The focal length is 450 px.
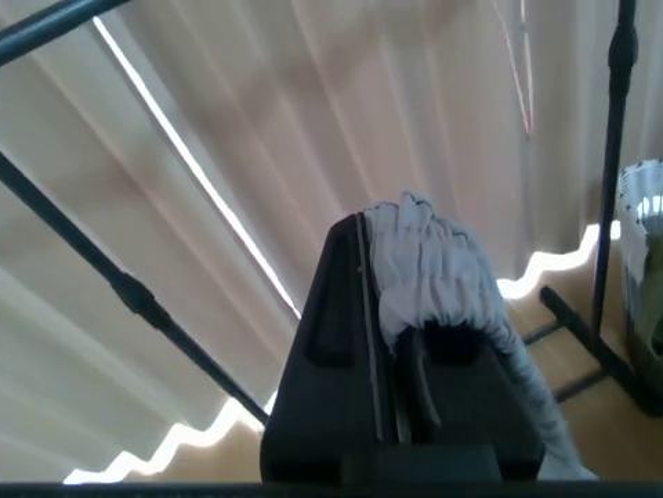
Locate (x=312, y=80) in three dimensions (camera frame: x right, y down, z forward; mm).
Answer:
(-32, -296, 789)

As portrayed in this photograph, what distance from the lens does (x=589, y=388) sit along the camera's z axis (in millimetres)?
1071

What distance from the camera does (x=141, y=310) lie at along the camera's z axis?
0.569 meters

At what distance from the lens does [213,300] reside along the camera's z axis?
1072mm

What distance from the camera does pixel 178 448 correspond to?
53.88 inches

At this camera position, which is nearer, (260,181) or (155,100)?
(155,100)

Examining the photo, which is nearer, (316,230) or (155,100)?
(155,100)

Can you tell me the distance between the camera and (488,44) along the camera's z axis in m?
0.829

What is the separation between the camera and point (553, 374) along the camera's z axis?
3.673ft

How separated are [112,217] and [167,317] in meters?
0.329

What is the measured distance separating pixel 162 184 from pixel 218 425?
0.856m

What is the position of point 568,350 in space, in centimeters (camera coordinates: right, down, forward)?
(61.5, 26.3, 114.6)

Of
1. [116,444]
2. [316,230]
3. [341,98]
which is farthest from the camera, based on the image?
[116,444]

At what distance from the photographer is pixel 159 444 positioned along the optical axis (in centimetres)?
136.6

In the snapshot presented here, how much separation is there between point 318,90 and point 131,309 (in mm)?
487

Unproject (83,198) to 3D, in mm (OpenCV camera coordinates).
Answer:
(-431, -88, 788)

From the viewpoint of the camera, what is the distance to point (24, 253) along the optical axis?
82.5 centimetres

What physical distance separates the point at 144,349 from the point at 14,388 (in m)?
0.287

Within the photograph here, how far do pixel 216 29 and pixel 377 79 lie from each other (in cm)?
28.7

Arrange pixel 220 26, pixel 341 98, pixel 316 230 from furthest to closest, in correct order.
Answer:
pixel 316 230 → pixel 341 98 → pixel 220 26

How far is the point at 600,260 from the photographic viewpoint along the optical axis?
2.949ft

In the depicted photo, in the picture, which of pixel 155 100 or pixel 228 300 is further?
pixel 228 300

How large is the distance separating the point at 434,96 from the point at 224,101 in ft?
1.316
